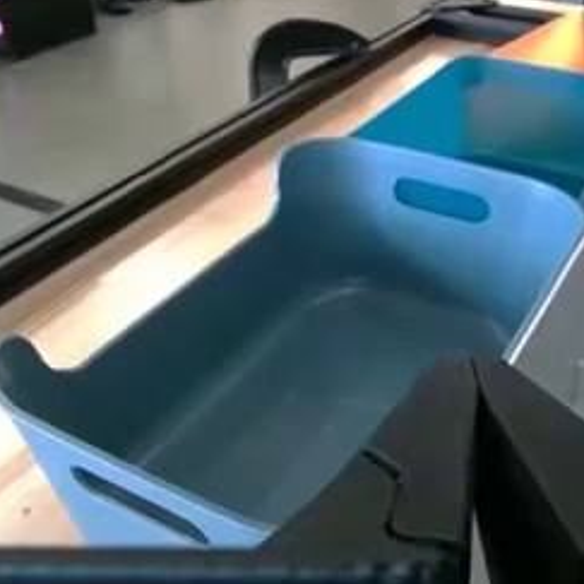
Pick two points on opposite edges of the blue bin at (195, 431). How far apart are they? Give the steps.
Actual size ~ 21.4 cm
Edges: (56, 489), (528, 178)
Apparent size = sqrt((528 - 56)**2 + (489 - 178)**2) = 565 px
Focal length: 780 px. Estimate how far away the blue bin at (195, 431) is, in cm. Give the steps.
Depth = focal length * actual size / apparent size = 780 * 21.4 / 565 = 29.5 cm
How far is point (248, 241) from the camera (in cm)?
34.3
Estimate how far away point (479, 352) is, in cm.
35.5
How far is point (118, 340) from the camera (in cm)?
28.3
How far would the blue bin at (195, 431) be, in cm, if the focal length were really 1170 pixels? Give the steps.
Depth = focal length * actual size / apparent size = 1170 * 21.4 / 565 = 44.3 cm
